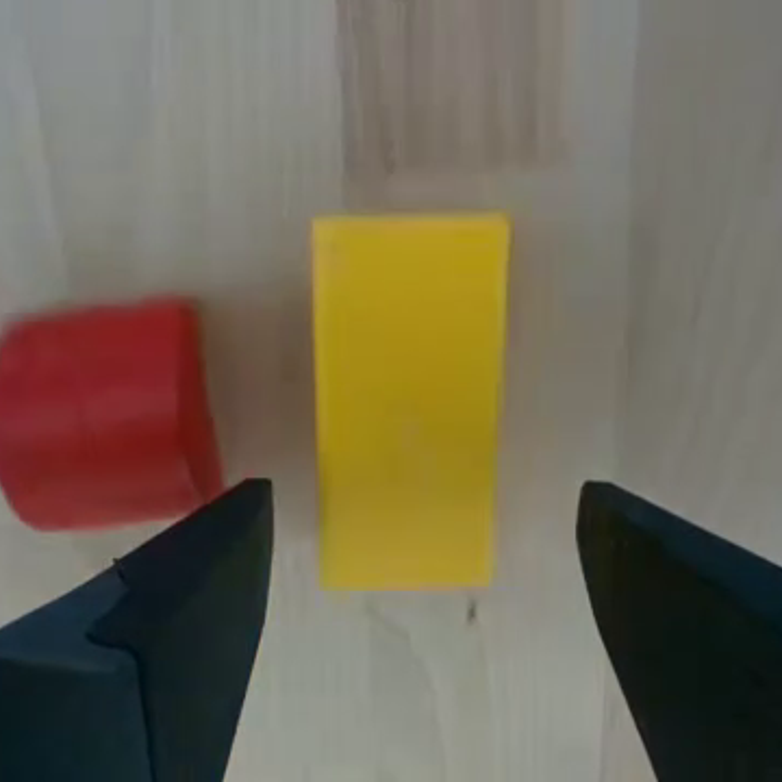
Holding the short red rounded block @ <98, 411> in place, would the gripper need a rightward shift to come in line with it?
=> No
In the picture, would the yellow block @ <409, 398> be moved right or left to get to the short red rounded block @ <98, 411>?
=> Left
